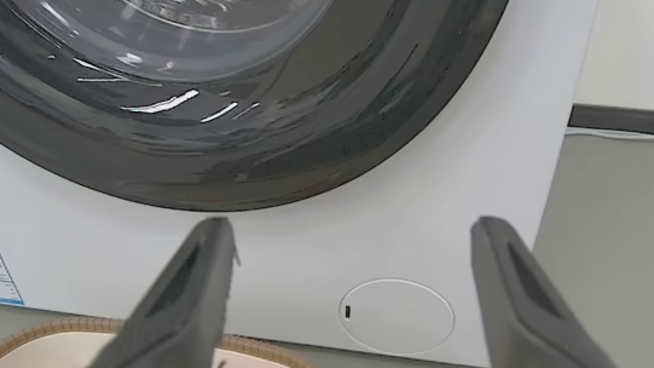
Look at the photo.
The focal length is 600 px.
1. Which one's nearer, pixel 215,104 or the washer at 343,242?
It looks like pixel 215,104 is nearer.
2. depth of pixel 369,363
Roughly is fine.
It's roughly 25 inches from the lens.
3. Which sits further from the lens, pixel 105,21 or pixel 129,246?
It's pixel 129,246.
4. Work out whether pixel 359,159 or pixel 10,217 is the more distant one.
Pixel 10,217, it's more distant.
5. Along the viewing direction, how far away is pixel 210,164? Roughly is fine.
Close to 18 inches.
